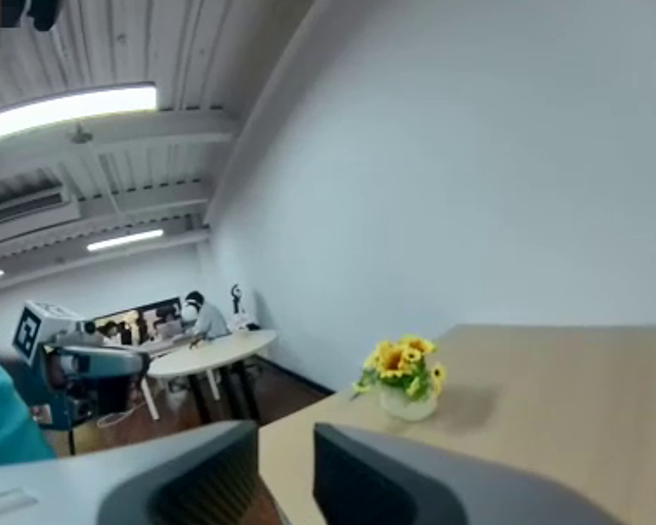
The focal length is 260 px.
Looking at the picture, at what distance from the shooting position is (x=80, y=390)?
19.7 centimetres

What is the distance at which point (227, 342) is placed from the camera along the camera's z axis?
6.006ft

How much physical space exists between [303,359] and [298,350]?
0.099 metres

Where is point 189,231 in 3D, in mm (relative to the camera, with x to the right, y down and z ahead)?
(-2442, -615, 4260)

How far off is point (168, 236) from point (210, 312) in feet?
7.253

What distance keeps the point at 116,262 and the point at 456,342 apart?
4.864m

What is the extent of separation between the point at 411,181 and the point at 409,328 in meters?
0.740

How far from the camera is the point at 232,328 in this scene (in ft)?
6.164

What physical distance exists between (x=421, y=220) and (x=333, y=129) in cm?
76.7

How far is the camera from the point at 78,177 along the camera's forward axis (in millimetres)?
2200

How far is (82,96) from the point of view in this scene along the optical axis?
0.901m

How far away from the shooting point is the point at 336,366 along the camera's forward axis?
6.488 feet

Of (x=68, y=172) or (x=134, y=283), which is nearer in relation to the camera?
(x=68, y=172)

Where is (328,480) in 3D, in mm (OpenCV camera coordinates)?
(3, 89, 86)

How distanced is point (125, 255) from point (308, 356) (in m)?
3.726

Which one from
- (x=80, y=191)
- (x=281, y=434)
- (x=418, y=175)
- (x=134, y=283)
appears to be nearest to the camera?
(x=281, y=434)

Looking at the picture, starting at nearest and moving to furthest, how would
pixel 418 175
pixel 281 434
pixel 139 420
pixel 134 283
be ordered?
1. pixel 281 434
2. pixel 418 175
3. pixel 139 420
4. pixel 134 283

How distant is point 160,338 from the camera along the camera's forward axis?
8.592 ft

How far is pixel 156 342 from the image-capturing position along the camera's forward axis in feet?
8.302

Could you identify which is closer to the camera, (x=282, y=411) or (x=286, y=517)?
(x=286, y=517)

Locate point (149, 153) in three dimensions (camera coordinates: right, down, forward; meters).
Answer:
(-1.968, -1.325, 2.493)

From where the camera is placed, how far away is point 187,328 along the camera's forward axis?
107.91 inches

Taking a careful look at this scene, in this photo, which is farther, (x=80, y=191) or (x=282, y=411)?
(x=80, y=191)
